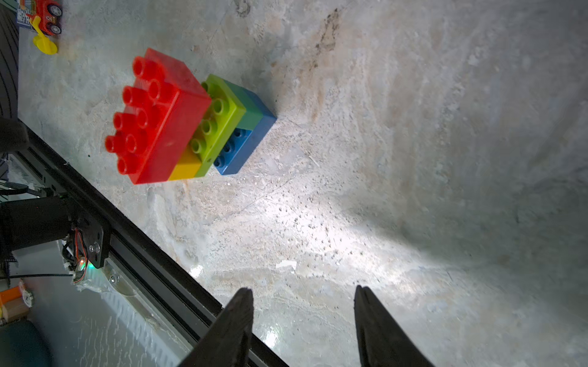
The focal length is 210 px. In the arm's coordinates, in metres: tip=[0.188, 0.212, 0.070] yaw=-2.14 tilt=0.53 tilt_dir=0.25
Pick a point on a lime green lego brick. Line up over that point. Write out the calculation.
Lime green lego brick: pixel (225, 112)
Where the gripper would land: (334, 241)
Gap right in the image ≈ -0.059 m
Gap up in the image ≈ 0.085 m
Image right, in the arm's axes = (cos(yaw), sin(yaw)) = (cos(-2.14), sin(-2.14)) = (-0.539, -0.842)
Image up, in the arm's axes = (-sin(yaw), cos(yaw)) = (0.842, -0.539)
Move = gap right * image right + gap up * image up = -0.059 * (-0.539, -0.842) + 0.085 * (0.842, -0.539) = (0.103, 0.004) m
Goal = tip + move = (0.188, 0.212) + (0.103, 0.004) = (0.291, 0.216) m
Distance to move = sqrt(0.103^2 + 0.004^2) = 0.103 m
Lined up already (within 0.02 m)? 0.103 >= 0.02, so no
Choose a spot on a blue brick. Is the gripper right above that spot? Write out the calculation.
Blue brick: pixel (242, 144)
Where the gripper would land: (334, 241)
Gap right in the image ≈ -0.069 m
Gap up in the image ≈ 0.070 m
Image right, in the arm's axes = (cos(yaw), sin(yaw)) = (cos(-2.14), sin(-2.14)) = (-0.539, -0.842)
Image up, in the arm's axes = (-sin(yaw), cos(yaw)) = (0.842, -0.539)
Move = gap right * image right + gap up * image up = -0.069 * (-0.539, -0.842) + 0.070 * (0.842, -0.539) = (0.096, 0.020) m
Goal = tip + move = (0.188, 0.212) + (0.096, 0.020) = (0.284, 0.232) m
Distance to move = sqrt(0.096^2 + 0.020^2) = 0.098 m
Lined up (within 0.02 m)? 0.098 >= 0.02, so no
